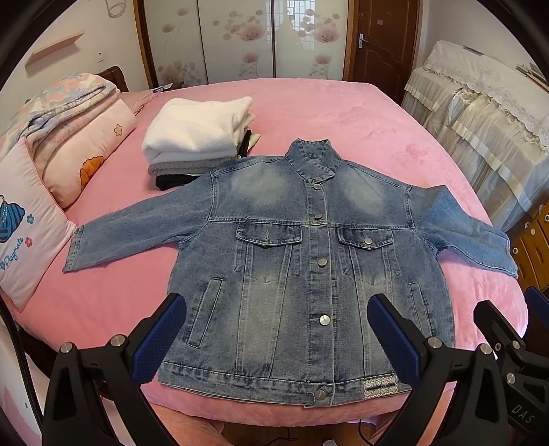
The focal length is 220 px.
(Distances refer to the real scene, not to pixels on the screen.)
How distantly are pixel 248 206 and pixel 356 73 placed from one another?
2781 millimetres

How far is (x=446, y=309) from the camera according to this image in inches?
11.50

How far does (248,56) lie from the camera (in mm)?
1631

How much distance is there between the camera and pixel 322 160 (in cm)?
56.0

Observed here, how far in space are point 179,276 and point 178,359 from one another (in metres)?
0.152

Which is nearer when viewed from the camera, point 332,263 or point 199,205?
point 332,263

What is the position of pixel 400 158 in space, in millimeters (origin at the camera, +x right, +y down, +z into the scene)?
(414, -219, 603)

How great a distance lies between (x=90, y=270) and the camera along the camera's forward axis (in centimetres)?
36.9

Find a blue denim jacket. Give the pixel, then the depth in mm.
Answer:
(303, 263), 379 mm

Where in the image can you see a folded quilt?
(60, 137)

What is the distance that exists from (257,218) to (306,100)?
2.637 ft

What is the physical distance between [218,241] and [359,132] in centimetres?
64.7

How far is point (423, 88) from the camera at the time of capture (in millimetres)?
1196

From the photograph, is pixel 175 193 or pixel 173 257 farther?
pixel 175 193

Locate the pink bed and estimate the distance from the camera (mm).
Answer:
(345, 116), 815 mm

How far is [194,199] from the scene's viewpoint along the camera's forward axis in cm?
49.2

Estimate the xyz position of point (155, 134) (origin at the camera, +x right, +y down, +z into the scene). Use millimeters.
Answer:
(-306, -234, 464)

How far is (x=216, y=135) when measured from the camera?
47.5cm

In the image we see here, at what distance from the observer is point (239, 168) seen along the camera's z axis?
0.534 meters

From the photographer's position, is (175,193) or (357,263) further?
(175,193)
